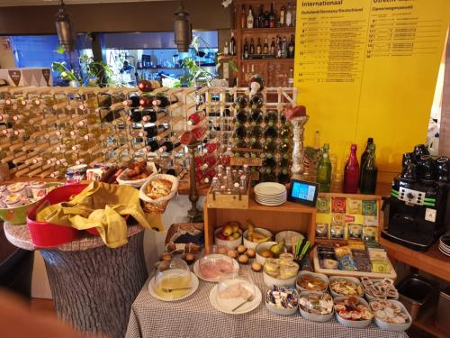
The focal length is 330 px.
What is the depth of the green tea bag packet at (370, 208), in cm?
197.2
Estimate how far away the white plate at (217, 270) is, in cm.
188.9
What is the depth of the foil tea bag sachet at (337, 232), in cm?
202.3
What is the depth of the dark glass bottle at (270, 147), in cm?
208.2
